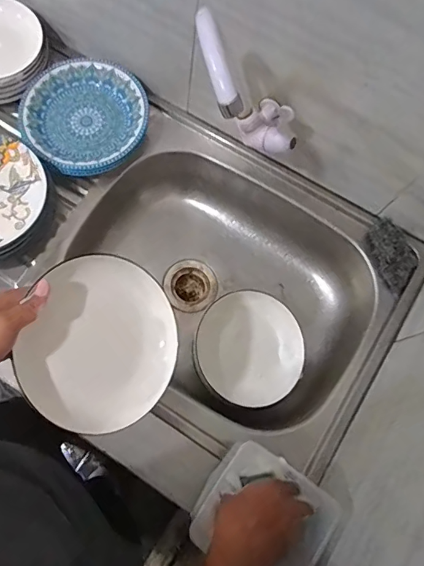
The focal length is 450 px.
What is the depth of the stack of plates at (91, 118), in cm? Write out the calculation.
Edges: (17, 116), (149, 116)
Real size ≈ 24.3 cm
Apparent size = 149 - 17 = 132 px
Depth = focal length · real size / apparent size = 450 · 24.3 / 132 = 82.8 cm
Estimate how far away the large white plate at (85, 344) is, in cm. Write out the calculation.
Edges: (95, 253), (95, 435)
Real size ≈ 20.5 cm
Apparent size = 435 - 253 = 182 px
Depth = focal length · real size / apparent size = 450 · 20.5 / 182 = 50.7 cm
